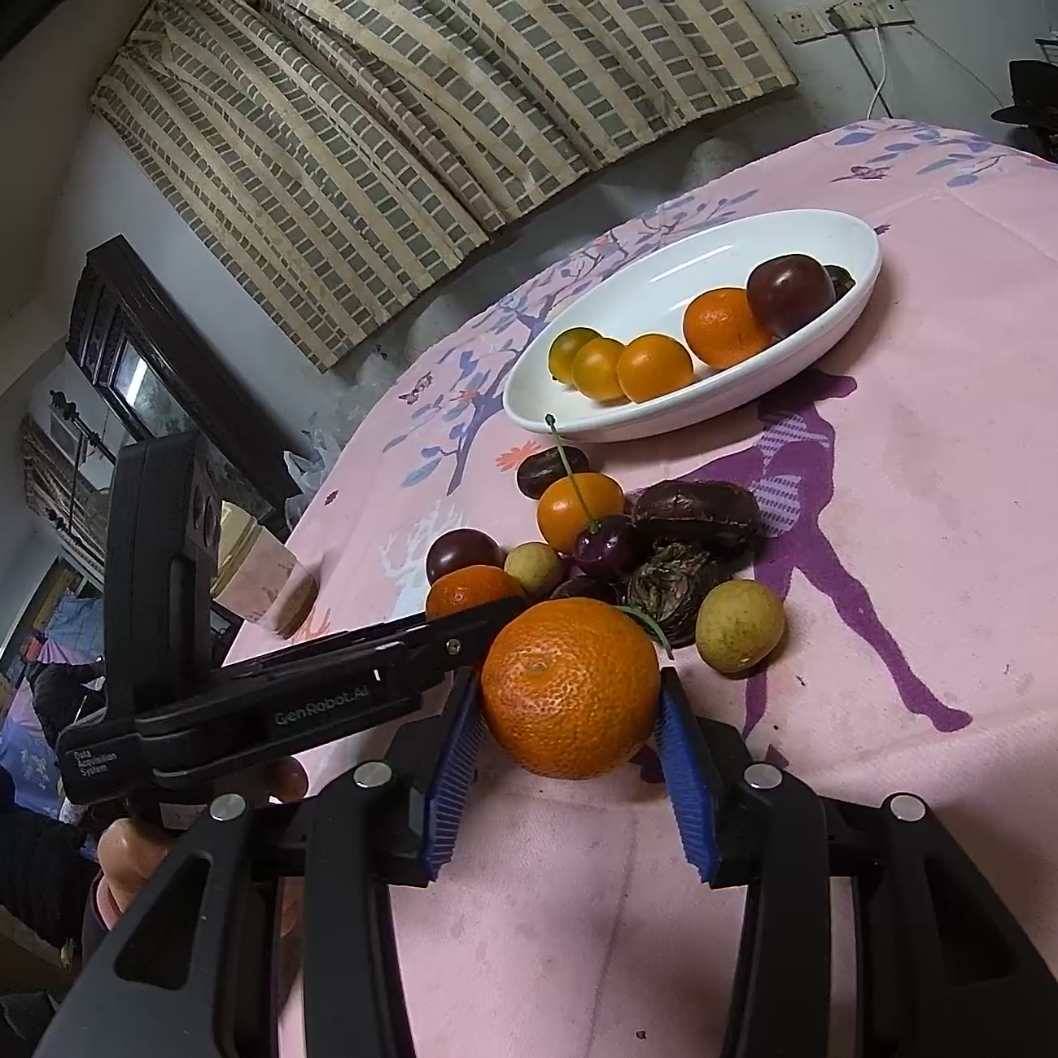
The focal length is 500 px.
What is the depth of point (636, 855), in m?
0.121
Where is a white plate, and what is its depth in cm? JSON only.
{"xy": [644, 299], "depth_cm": 35.8}
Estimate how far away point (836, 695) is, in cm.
11.9
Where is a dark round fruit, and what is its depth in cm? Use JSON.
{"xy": [458, 548], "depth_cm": 23.5}
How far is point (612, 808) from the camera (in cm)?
13.5
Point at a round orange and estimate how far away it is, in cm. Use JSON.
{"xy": [653, 365], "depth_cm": 22.3}
